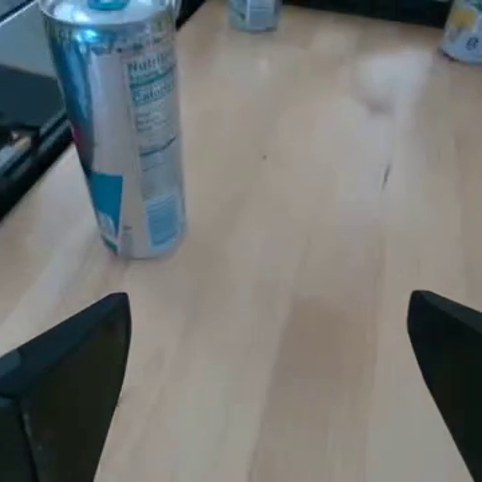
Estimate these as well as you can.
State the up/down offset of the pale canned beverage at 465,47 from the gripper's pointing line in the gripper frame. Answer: up: 8.5 centimeters
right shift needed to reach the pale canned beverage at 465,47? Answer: yep
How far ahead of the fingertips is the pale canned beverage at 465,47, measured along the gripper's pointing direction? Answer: 36.7 centimeters
